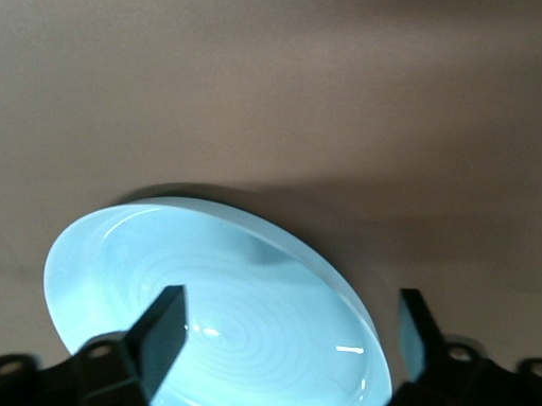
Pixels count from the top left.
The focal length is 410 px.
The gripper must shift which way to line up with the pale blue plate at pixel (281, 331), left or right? left
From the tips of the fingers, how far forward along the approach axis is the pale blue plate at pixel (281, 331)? 4 cm
